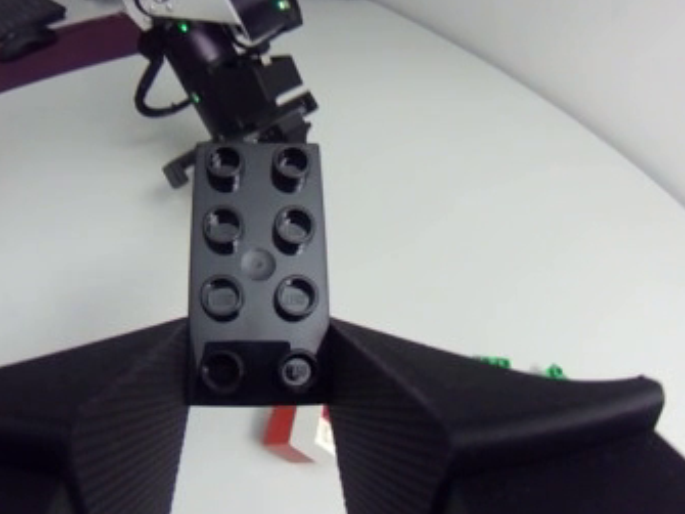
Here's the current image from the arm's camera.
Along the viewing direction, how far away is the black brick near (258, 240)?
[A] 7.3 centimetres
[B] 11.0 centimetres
[B]
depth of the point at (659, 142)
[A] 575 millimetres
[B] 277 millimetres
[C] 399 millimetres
[A]
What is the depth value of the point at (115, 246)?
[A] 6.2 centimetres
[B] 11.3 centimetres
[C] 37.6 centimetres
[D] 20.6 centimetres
[C]
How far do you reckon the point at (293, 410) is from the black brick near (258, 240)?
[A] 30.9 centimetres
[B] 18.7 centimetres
[B]
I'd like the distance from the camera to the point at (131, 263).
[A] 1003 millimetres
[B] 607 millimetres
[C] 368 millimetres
[C]
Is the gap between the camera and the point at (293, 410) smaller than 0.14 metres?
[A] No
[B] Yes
[A]
